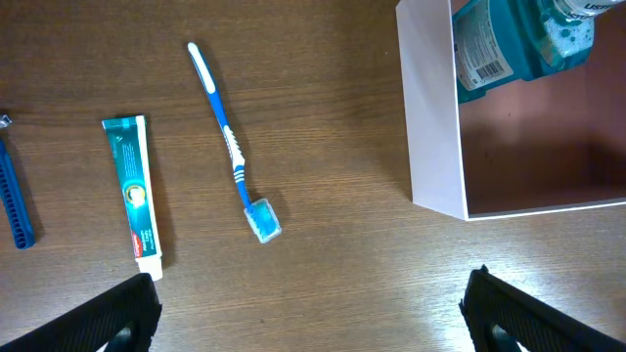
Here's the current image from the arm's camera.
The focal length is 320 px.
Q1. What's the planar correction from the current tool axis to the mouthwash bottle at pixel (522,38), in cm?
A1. You'd move 12.8 cm right and 6.4 cm up.

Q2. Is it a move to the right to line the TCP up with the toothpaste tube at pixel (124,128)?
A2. No.

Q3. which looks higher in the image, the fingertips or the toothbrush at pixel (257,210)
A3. In the image, the toothbrush at pixel (257,210) appears higher than the fingertips.

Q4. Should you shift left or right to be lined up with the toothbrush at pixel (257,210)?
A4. Looks like left.

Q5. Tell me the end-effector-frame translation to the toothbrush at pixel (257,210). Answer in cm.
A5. Shift 5.0 cm left, 8.3 cm down and 17.6 cm forward.

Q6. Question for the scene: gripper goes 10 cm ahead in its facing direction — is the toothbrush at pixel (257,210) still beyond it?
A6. Yes.

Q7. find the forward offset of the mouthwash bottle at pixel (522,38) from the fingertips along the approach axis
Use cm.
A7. About 13.8 cm, forward only.

